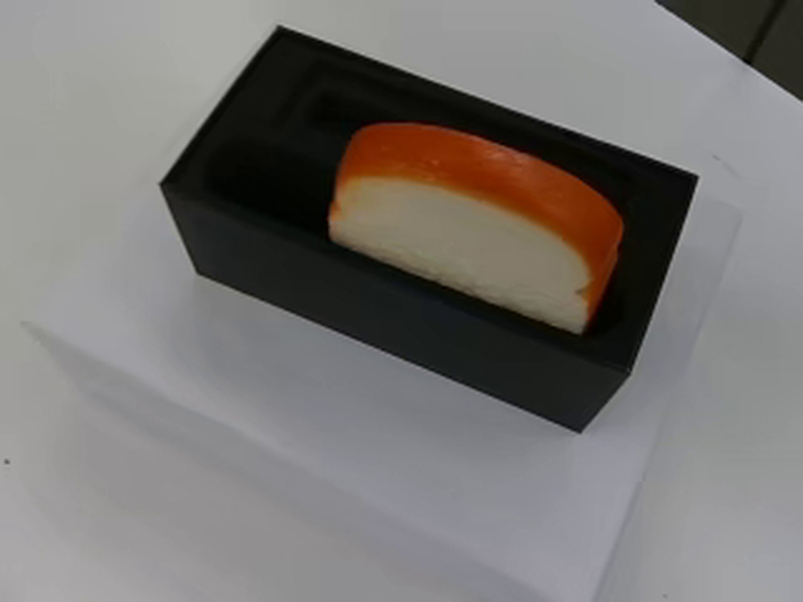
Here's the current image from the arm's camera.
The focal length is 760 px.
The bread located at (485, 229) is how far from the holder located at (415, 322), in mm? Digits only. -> 72
